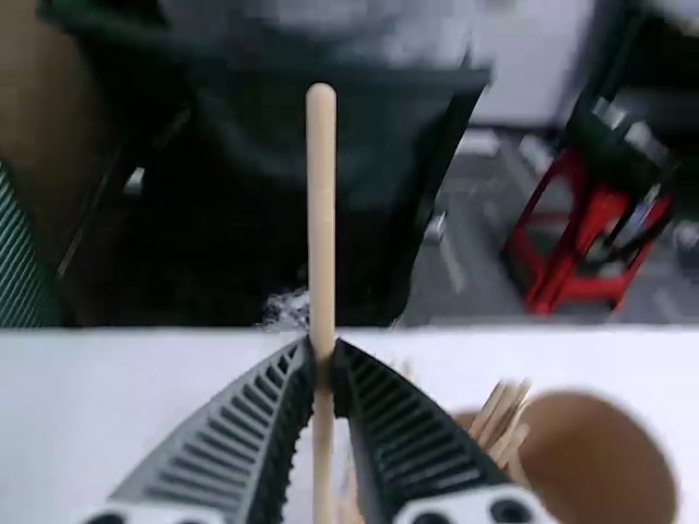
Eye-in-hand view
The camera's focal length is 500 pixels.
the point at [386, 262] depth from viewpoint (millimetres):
789
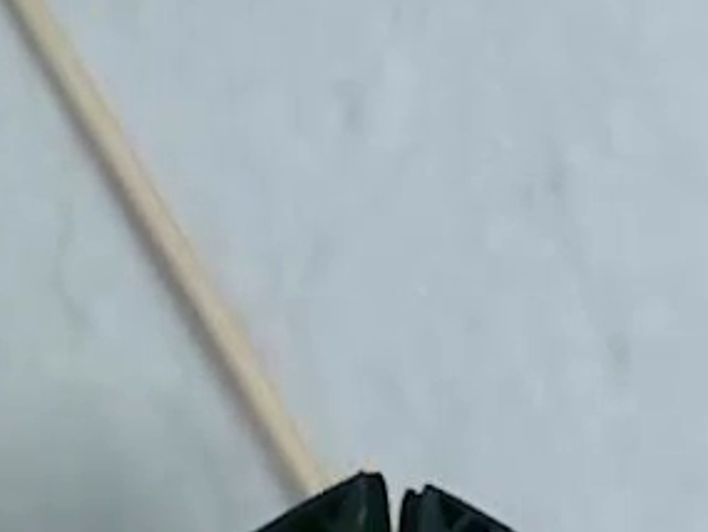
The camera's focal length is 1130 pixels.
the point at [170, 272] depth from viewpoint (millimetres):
212
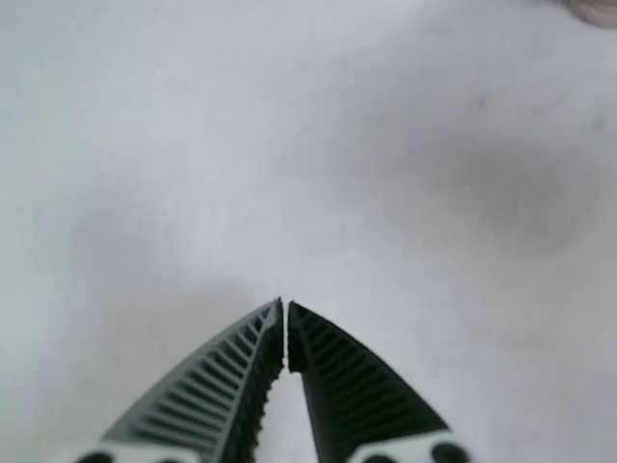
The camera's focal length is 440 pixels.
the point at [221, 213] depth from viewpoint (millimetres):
179
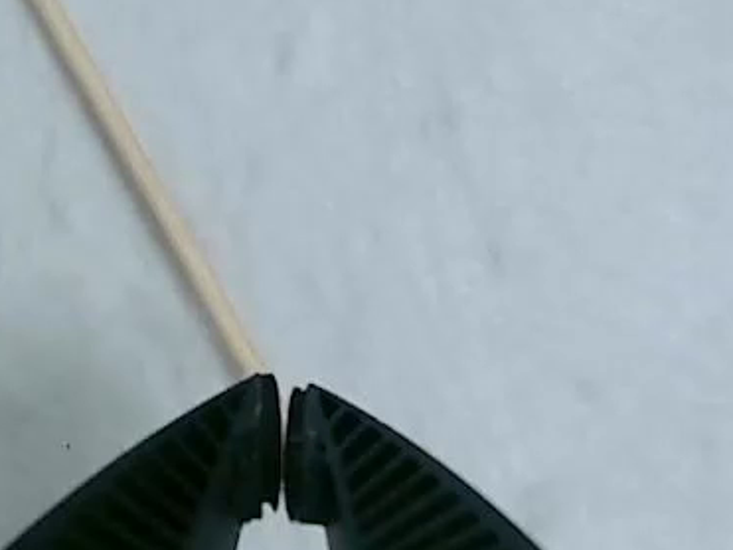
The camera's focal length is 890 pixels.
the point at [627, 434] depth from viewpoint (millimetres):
198
